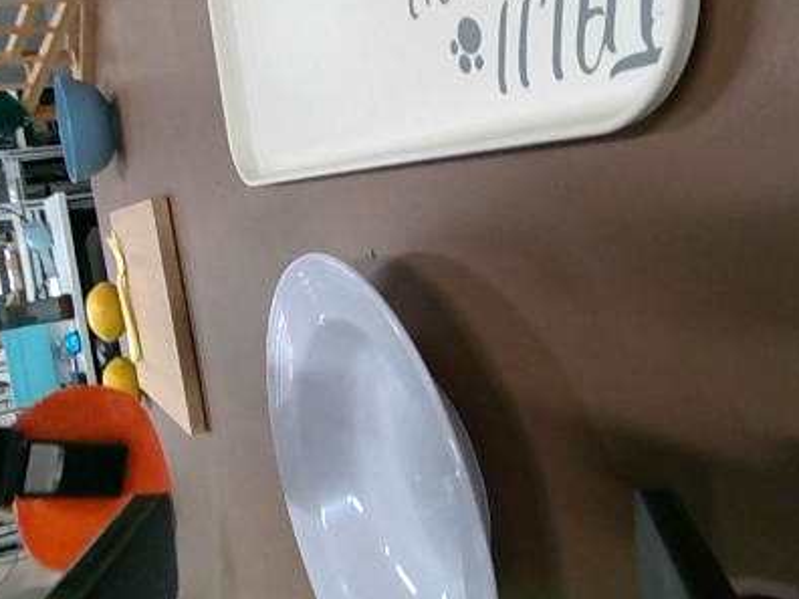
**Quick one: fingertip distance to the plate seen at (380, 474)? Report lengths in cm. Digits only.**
24.0

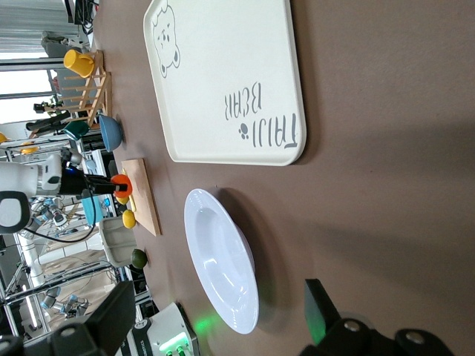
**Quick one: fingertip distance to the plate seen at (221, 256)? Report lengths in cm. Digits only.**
32.3

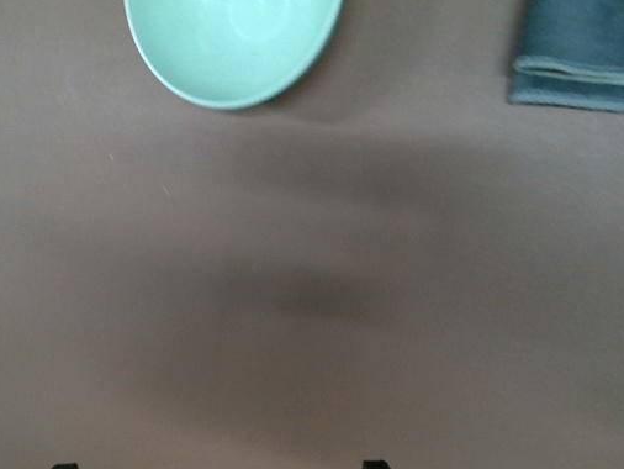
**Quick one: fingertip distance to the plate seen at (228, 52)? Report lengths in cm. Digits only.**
27.0

